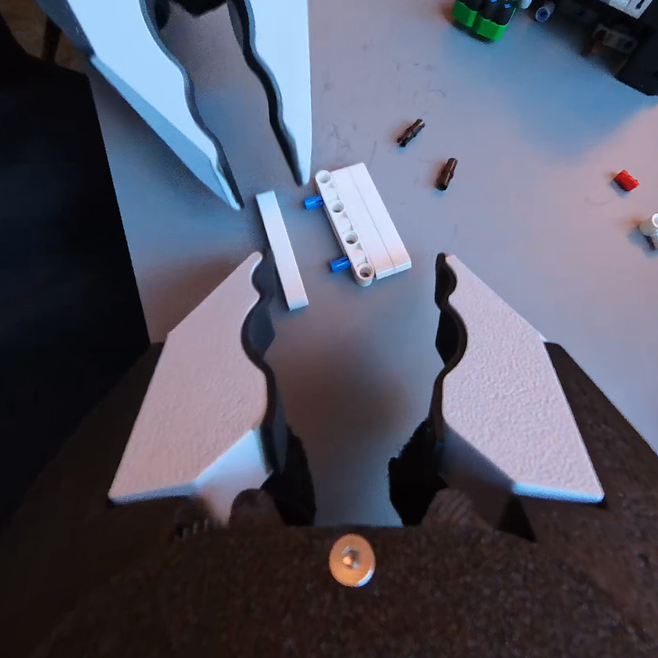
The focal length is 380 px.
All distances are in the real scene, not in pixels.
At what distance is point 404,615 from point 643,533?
0.124 ft

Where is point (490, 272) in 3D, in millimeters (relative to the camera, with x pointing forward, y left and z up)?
(161, -71, 26)

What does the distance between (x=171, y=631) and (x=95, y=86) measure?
0.755 feet

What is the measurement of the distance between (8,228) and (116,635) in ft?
0.53

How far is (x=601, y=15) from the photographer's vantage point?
0.18 metres

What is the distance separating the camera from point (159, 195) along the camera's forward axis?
0.572 ft

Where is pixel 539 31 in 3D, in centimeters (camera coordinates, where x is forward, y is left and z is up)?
(19.3, -12.0, 17.0)

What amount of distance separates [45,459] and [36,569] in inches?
4.17

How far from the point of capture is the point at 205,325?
0.329 ft

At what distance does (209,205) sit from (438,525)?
158 mm

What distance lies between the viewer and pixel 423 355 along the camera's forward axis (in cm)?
15.4

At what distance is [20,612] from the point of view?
5.5 cm

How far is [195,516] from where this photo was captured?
6.8cm

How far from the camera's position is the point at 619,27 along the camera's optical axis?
0.593ft

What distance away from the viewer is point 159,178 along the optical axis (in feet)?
0.58

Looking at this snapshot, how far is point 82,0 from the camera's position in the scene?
0.11 metres

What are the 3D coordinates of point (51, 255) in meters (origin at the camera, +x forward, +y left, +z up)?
(0.162, 0.110, 0.031)
